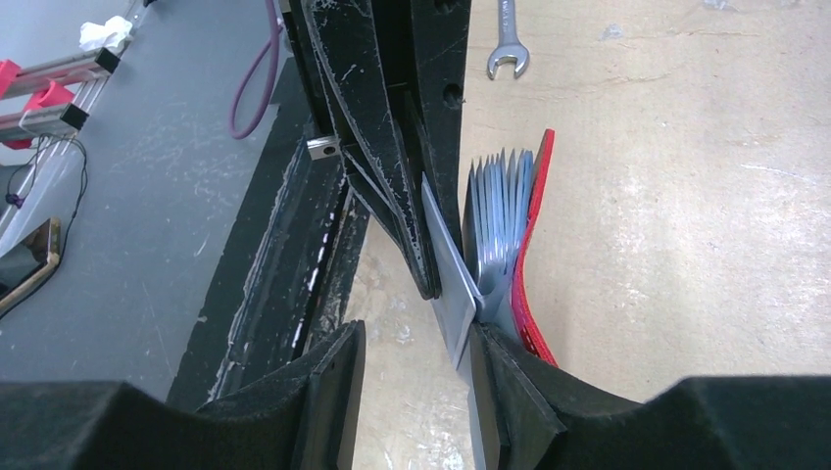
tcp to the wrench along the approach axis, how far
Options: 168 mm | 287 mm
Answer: 287 mm
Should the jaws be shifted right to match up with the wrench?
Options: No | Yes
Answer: Yes
